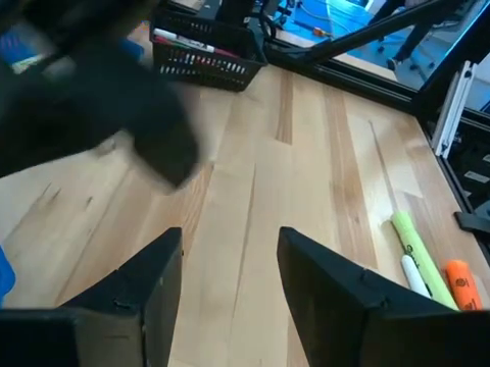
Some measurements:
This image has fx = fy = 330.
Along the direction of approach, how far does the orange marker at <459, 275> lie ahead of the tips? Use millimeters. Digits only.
166
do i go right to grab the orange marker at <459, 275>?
yes
